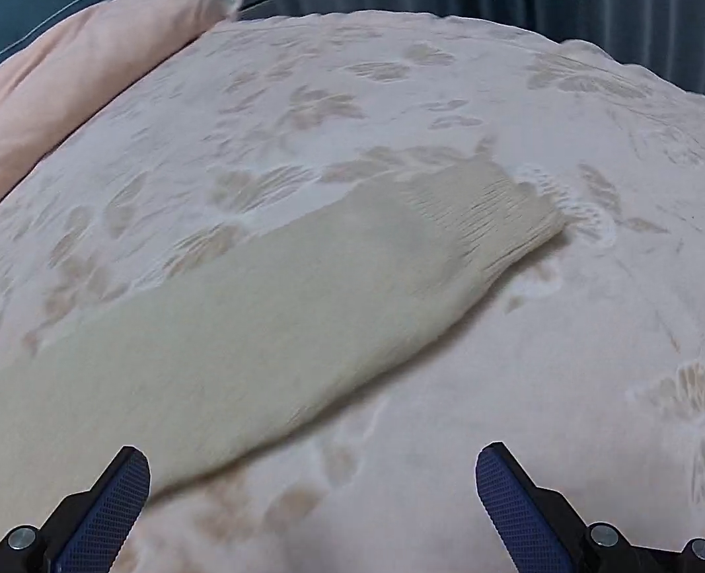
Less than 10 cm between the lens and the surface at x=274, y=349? no
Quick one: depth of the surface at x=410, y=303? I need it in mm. 213 mm
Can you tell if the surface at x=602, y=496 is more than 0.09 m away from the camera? yes
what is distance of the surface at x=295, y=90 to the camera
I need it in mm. 442 mm
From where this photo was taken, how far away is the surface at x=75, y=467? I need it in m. 0.185 m
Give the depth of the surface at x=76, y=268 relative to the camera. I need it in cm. 32.1 cm
